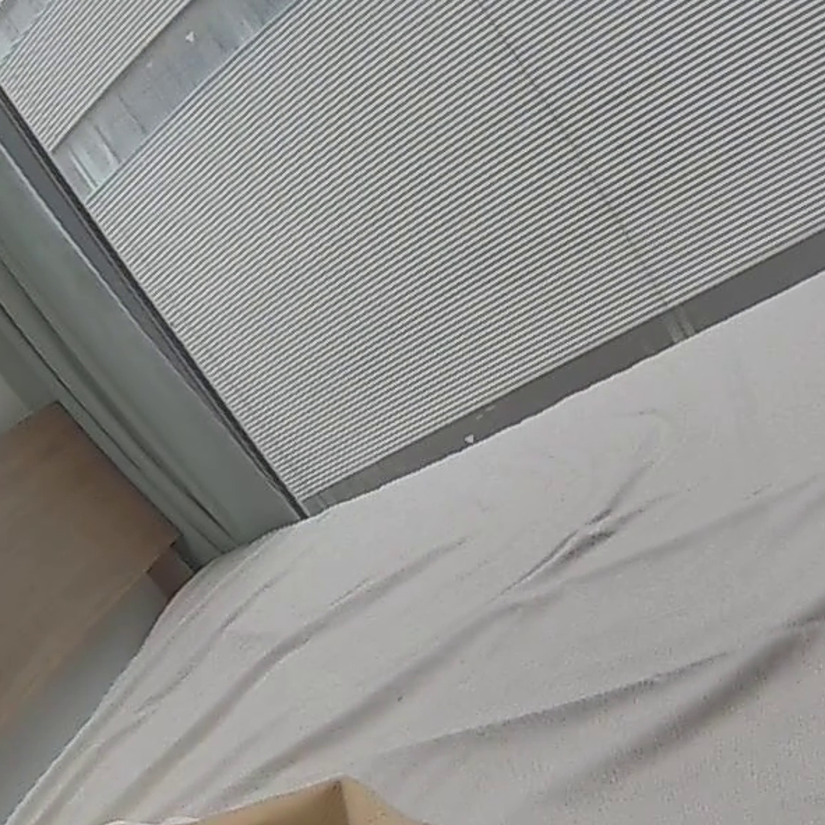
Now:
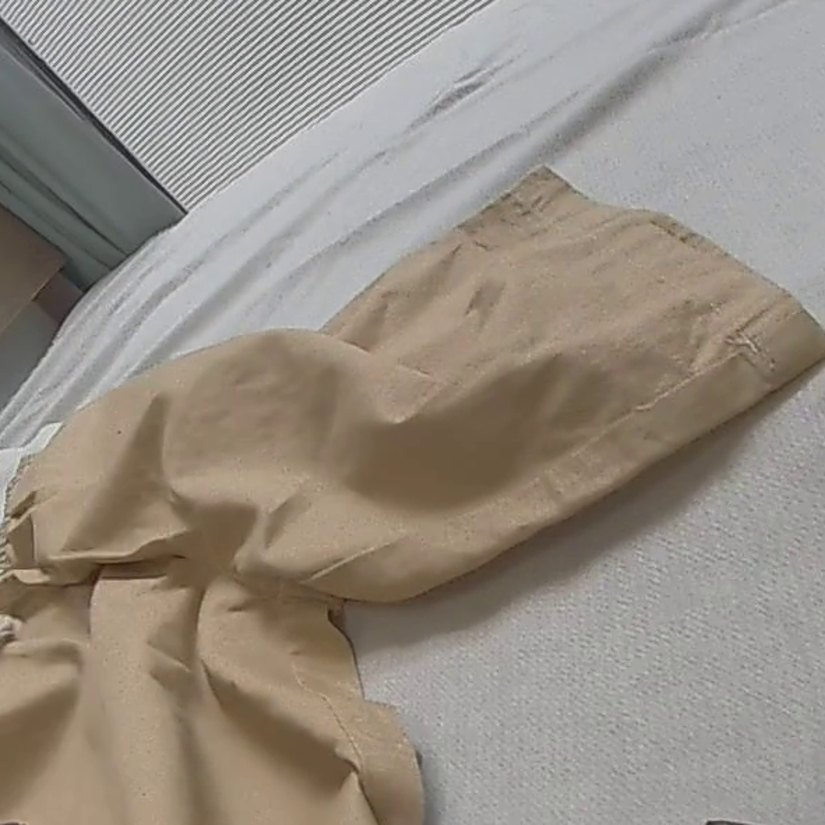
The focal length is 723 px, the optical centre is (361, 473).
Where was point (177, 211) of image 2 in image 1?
[291, 511]
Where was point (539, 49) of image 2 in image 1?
[673, 520]
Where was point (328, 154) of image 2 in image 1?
[455, 539]
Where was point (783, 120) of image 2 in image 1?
out of view
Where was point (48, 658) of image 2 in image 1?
out of view
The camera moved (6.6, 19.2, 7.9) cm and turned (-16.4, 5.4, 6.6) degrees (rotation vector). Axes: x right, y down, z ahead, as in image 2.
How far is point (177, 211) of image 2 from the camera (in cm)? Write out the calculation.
In image 1: (291, 511)
Lens distortion: too large to triangulate
Depth: about 132.4 cm
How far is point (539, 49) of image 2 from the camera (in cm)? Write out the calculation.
In image 1: (673, 520)
Lens distortion: too large to triangulate
Depth: about 55.3 cm
